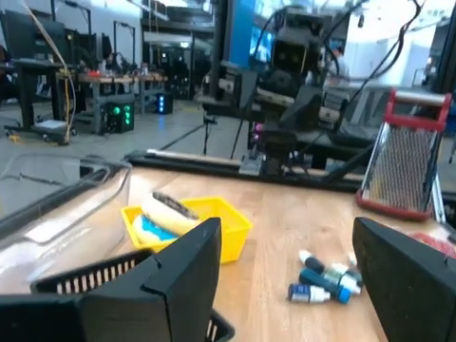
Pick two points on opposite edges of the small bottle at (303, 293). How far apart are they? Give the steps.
Physical size ≈ 5.1 cm
Edges: (288, 292), (330, 295)
Size in pixels = √((330 − 288)² + (295 − 292)²) = 42 px
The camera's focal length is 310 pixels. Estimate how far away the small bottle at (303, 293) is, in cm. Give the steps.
Depth = focal length × physical size ÷ size in pixels = 310 × 5.1 ÷ 42 = 37.6 cm
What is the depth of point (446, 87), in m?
0.67
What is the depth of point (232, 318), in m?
0.33
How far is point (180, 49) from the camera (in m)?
4.53
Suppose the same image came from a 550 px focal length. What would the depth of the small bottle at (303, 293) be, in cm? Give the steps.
Depth = focal length × physical size ÷ size in pixels = 550 × 5.1 ÷ 42 = 66.8 cm
